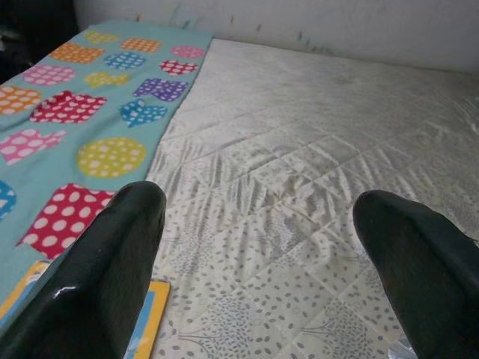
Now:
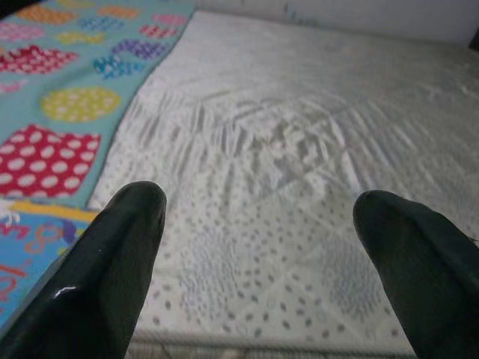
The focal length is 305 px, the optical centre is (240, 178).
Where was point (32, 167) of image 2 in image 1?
[73, 228]
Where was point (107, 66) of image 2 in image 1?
[132, 111]
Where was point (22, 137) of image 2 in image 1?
[62, 197]
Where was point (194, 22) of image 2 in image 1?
[212, 53]
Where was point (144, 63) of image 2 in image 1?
[165, 107]
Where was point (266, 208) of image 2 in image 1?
[277, 271]
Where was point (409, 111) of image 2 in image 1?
[415, 157]
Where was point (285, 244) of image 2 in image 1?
[292, 310]
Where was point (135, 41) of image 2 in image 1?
[157, 80]
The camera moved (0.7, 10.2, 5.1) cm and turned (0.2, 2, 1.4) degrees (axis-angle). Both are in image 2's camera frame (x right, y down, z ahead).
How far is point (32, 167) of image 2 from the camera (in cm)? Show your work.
Same point in image 1: (73, 228)
Lens distortion: small
Without the rotation = (73, 228) rotated by (-0.2, -2, -1.4) degrees = (60, 234)
Shift in y = 234 - 167 = 67 px
Pixels from centre = 234 - 178 = 56 px
Depth = (focal length · move down - pixels from centre · move ahead) / shift = (305 · 10.2 - 56 · 5.1) / 67 = (3111 - 285.6) / 67 = 2825.4 / 67 = 42.2 cm
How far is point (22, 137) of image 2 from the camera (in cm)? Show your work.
Same point in image 1: (62, 197)
Lens distortion: small
Without the rotation = (62, 197) rotated by (-0.2, -2, -1.4) degrees = (48, 203)
Shift in y = 203 - 137 = 66 px
Pixels from centre = 203 - 178 = 25 px
Depth = (focal length · move down - pixels from centre · move ahead) / shift = (305 · 10.2 - 25 · 5.1) / 66 = (3111 - 127.5) / 66 = 2983.5 / 66 = 45.2 cm
